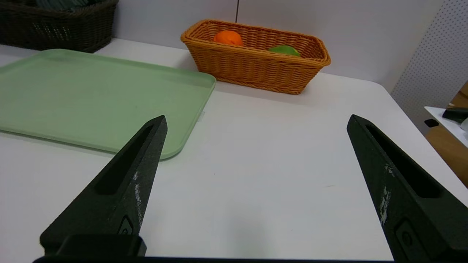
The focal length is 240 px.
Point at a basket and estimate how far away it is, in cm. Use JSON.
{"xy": [247, 66], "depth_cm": 46.8}
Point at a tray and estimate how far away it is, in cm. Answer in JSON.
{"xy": [80, 98], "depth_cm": 39.0}
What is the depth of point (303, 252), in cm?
22.8
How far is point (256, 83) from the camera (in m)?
0.502
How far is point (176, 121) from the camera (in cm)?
37.1
